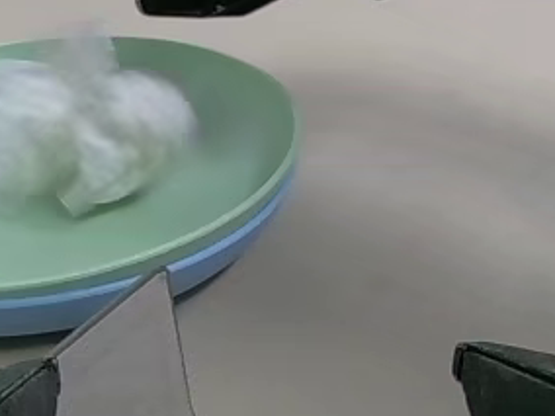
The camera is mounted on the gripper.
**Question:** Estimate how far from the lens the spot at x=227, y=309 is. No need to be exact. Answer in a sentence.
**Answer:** Seen from the camera, the spot at x=227, y=309 lies at a depth of 23 cm.

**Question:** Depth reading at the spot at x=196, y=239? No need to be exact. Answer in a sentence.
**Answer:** By my estimate, the spot at x=196, y=239 is 22 cm from the camera.

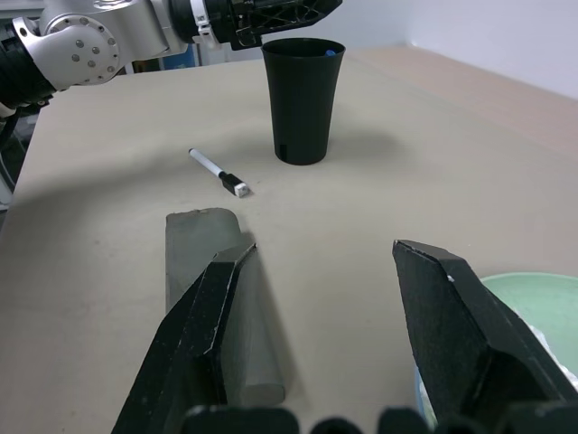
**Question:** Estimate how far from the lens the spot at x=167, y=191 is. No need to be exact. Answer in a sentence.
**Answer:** Seen from the camera, the spot at x=167, y=191 lies at a depth of 35 cm.

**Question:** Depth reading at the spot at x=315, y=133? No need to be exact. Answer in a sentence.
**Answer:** By my estimate, the spot at x=315, y=133 is 36 cm from the camera.

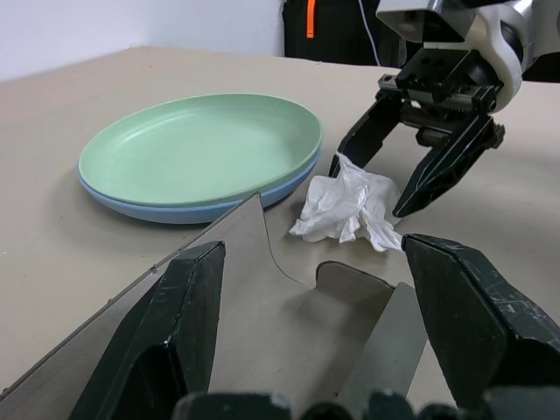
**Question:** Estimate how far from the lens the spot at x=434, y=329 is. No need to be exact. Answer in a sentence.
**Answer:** Seen from the camera, the spot at x=434, y=329 lies at a depth of 9 cm.

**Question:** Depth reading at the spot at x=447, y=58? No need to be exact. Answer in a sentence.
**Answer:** By my estimate, the spot at x=447, y=58 is 20 cm from the camera.

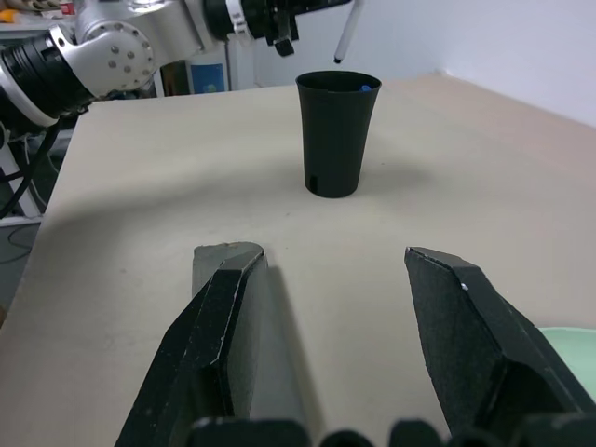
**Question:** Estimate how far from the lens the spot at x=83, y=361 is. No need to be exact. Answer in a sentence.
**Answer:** Seen from the camera, the spot at x=83, y=361 lies at a depth of 23 cm.

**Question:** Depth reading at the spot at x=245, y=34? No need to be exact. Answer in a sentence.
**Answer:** By my estimate, the spot at x=245, y=34 is 29 cm from the camera.

